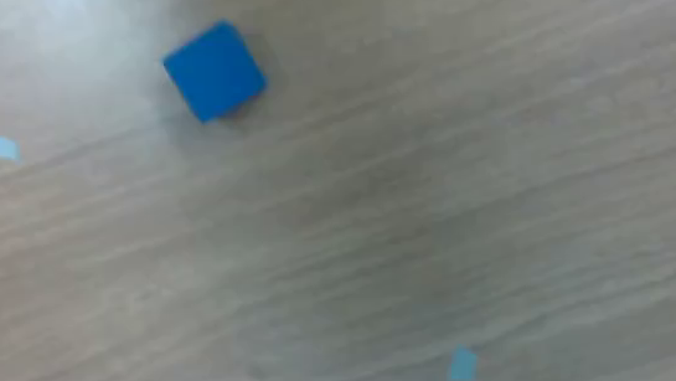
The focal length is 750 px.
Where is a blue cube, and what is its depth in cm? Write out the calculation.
Pixel: (216, 72)
Edges: (183, 94), (248, 51)
Apparent size = √((248 - 183)² + (94 - 51)²) = 78 px
Actual size ≈ 2.7 cm
Depth = focal length · actual size / apparent size = 750 · 2.7 / 78 = 26.0 cm
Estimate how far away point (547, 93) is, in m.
0.291
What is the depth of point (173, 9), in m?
0.282
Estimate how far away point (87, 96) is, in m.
0.291
